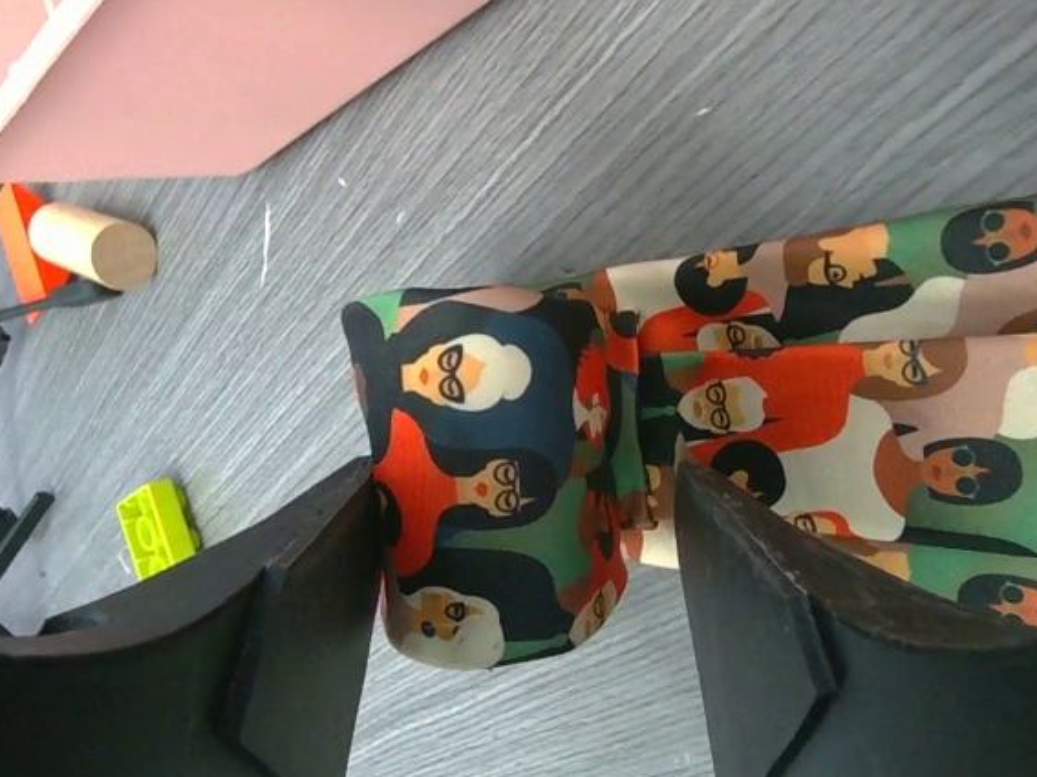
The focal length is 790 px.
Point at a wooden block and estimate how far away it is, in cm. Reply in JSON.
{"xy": [39, 276], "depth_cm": 31.2}
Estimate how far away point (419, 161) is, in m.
0.199
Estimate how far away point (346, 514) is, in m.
0.116
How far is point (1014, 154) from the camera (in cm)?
12.2
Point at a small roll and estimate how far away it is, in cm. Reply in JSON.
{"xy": [88, 242], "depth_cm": 26.7}
